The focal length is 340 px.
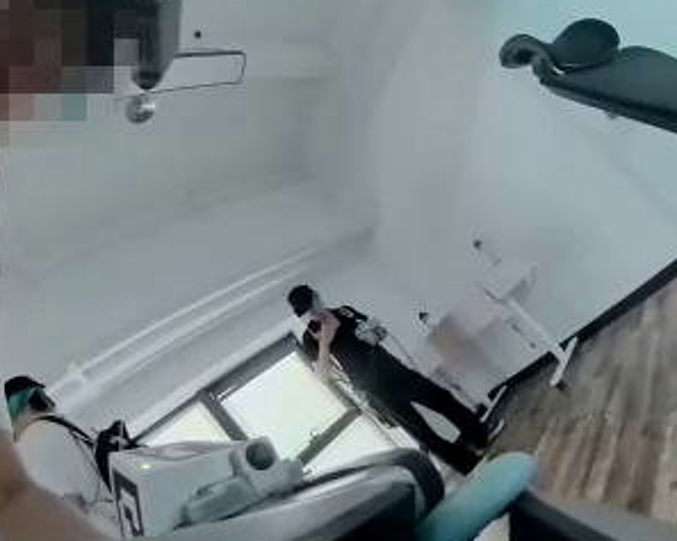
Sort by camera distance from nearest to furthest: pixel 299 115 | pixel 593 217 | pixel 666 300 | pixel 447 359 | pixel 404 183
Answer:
pixel 666 300
pixel 593 217
pixel 447 359
pixel 404 183
pixel 299 115

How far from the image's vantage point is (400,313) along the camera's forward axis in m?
3.324

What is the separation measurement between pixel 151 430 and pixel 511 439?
2.726 m

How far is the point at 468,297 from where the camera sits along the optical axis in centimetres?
215.6

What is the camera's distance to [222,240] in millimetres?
3271

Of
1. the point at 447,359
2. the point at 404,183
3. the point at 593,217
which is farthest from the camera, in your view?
the point at 404,183

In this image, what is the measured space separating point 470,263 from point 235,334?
2.010 m

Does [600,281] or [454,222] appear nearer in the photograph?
[600,281]

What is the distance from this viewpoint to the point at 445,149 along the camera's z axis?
249.2 cm

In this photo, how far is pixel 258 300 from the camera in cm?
304.5

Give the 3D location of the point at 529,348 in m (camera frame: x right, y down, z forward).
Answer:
(1.580, 0.638, 2.512)

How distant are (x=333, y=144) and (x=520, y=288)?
2.267 m

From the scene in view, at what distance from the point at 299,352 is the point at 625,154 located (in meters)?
3.014

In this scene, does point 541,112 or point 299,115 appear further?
point 299,115

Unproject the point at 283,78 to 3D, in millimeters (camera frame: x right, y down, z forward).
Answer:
(-576, -1746, 3180)

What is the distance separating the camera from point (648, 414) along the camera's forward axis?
2.680 ft

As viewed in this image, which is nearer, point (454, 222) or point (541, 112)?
point (541, 112)

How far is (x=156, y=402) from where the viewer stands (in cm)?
243.4

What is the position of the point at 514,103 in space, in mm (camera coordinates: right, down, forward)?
(1047, -1128, 1955)

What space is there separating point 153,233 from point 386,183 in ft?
6.877

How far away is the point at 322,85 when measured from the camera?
10.887 feet

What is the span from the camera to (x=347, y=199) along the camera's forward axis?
357.7 cm

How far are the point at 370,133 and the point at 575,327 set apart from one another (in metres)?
2.383
